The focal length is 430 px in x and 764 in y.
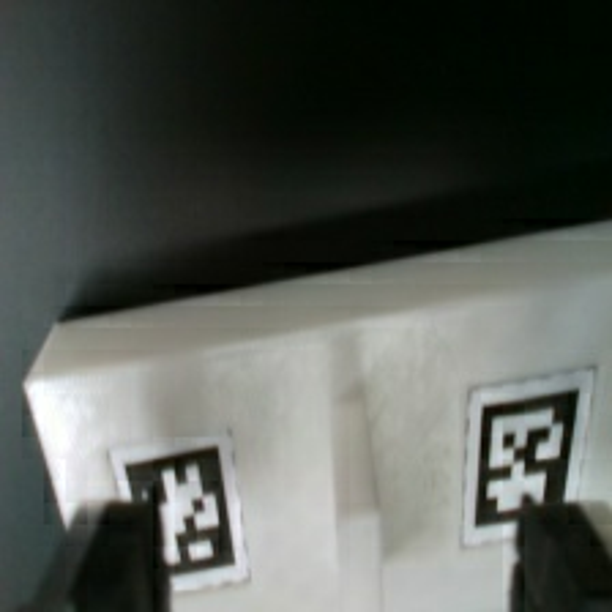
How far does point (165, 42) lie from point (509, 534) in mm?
96

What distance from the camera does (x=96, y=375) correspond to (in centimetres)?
8.5

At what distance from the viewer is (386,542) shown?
0.10 meters

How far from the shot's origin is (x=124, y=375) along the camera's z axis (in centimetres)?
8.5

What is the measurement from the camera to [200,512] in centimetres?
9.5

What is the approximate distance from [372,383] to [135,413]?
4.8cm

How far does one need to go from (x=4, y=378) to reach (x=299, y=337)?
0.07 meters

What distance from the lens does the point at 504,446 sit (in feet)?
0.31

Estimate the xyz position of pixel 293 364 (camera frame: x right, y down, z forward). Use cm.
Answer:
(-0.3, 0.7, 8.6)

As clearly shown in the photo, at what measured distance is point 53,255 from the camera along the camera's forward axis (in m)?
0.09

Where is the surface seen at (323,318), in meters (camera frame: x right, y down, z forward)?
(0.003, 0.002, 0.086)

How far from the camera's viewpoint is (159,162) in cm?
8.7

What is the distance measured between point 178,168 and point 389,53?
0.04 metres

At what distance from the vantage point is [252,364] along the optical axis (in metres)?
0.09

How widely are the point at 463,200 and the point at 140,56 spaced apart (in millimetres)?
66

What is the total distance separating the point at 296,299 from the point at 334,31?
1.20 inches

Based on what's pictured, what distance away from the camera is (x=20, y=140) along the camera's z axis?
8.5 centimetres

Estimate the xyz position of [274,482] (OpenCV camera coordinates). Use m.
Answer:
(-0.008, 0.022, 0.094)
